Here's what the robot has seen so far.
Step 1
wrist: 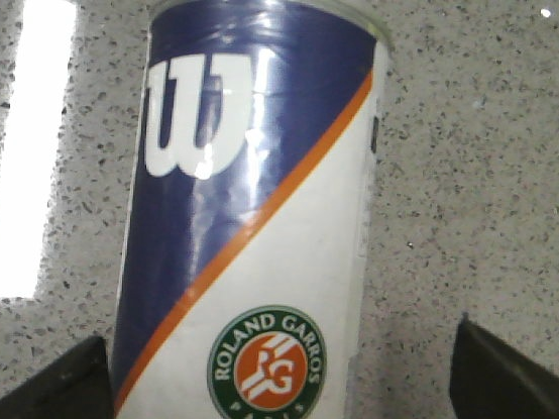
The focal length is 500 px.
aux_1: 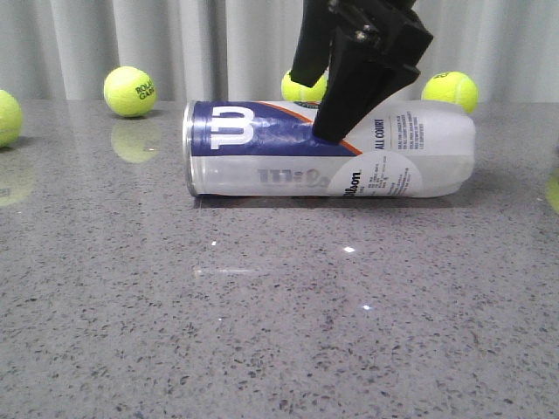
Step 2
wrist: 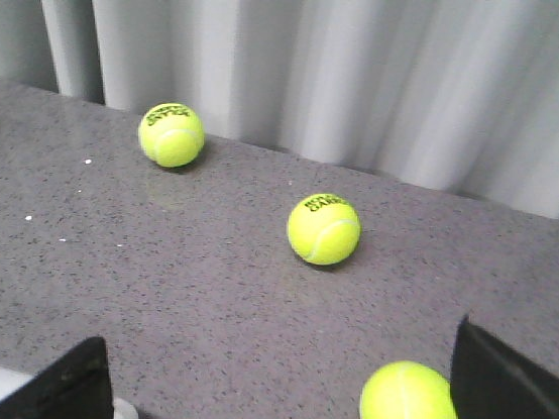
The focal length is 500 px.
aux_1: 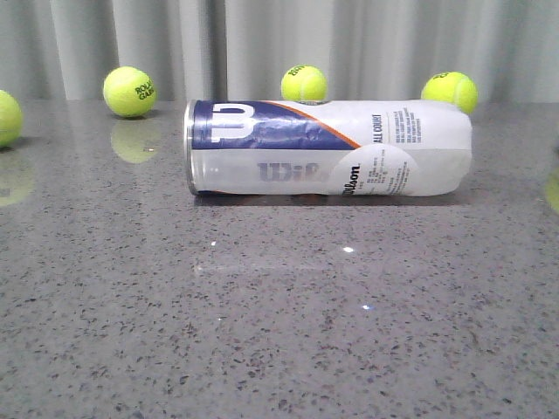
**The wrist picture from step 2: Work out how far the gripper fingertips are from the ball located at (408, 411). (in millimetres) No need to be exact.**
243 millimeters

